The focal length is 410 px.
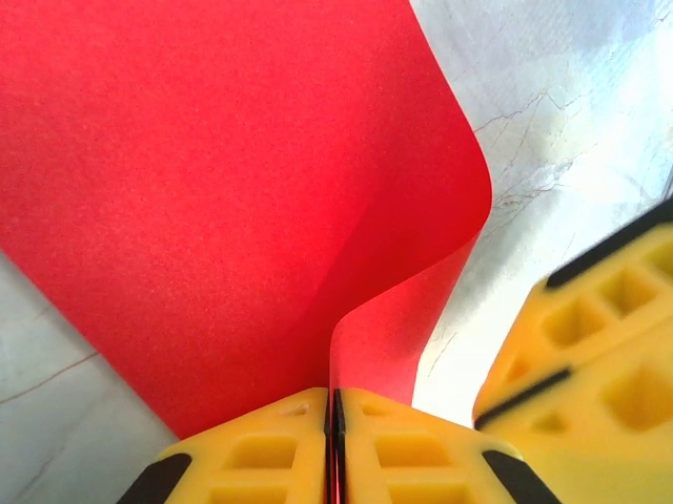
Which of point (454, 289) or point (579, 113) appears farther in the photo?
point (579, 113)

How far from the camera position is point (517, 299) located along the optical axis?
0.518 ft

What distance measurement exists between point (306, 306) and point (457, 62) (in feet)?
0.275

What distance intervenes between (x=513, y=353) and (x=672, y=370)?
0.027 meters

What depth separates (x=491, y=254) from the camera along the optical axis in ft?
0.463

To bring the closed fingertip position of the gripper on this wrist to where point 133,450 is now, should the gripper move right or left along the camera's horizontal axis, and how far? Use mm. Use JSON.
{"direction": "left", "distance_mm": 34}

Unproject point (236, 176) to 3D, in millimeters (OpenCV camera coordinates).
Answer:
(-17, -14, 75)

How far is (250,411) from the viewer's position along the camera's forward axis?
0.082m

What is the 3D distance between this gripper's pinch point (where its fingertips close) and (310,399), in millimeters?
14

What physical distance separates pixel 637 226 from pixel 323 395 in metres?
0.078

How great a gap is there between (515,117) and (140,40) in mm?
125

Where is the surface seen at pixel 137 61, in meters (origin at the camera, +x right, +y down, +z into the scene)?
(-0.030, -0.029, 0.062)

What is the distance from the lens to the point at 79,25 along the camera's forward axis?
58mm

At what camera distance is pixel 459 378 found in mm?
135

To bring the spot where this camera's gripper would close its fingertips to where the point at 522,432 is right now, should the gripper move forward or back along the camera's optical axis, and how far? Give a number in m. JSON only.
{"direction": "back", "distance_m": 0.019}

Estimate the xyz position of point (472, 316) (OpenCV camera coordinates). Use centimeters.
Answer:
(4.7, 2.1, 13.7)

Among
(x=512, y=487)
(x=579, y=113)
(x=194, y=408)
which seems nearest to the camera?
(x=512, y=487)

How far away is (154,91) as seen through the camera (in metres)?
0.064

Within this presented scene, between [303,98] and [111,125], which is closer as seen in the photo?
[111,125]

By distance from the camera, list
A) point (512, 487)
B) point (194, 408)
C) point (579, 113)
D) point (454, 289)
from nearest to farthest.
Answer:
point (512, 487), point (194, 408), point (454, 289), point (579, 113)

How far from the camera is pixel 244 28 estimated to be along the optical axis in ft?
0.242

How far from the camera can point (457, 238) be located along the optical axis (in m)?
0.125

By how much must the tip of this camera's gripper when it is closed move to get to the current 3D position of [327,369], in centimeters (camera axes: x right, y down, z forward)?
(-0.1, -0.9, 0.1)

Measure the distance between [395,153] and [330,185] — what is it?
0.023 m

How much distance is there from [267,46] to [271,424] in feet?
0.226

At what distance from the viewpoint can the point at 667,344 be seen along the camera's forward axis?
0.069m

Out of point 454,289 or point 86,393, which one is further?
point 454,289
